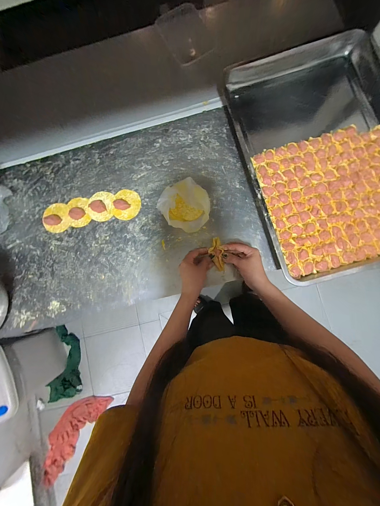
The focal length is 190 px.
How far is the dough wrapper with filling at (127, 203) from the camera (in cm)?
52.7
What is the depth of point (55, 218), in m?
0.536
